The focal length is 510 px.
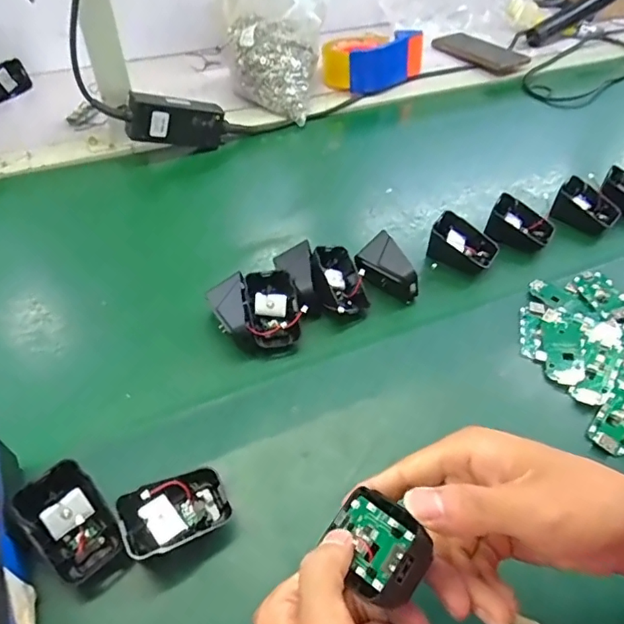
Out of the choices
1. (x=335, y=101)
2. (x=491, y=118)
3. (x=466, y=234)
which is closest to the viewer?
(x=466, y=234)

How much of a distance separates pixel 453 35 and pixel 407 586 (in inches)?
38.99

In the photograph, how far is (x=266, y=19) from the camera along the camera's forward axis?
730 mm

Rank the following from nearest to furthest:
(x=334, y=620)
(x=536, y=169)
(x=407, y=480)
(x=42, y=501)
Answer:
(x=334, y=620) → (x=407, y=480) → (x=42, y=501) → (x=536, y=169)

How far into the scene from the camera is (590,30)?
97.9 centimetres

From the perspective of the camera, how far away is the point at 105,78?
0.60 meters

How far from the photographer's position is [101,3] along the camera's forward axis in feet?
1.78

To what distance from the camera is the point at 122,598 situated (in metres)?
0.32

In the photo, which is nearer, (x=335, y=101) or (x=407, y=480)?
(x=407, y=480)

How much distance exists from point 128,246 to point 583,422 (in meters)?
0.57

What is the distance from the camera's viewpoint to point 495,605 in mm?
238

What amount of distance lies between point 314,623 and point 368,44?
2.689 feet

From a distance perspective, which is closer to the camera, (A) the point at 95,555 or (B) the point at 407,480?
(B) the point at 407,480

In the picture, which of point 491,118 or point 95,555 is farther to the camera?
point 491,118

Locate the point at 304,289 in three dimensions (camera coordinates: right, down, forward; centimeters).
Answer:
(-0.6, -2.0, 46.0)

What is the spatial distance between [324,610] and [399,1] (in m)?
1.03

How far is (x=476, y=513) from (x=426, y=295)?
11.90 inches

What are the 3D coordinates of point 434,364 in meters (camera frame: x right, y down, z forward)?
(0.114, 0.049, 0.478)

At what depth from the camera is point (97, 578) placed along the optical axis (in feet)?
1.08

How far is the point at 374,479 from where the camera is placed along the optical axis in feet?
0.92

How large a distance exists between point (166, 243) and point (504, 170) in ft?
2.16

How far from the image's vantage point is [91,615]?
31.3 cm

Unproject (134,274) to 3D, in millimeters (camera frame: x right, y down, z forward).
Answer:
(-242, -51, 697)
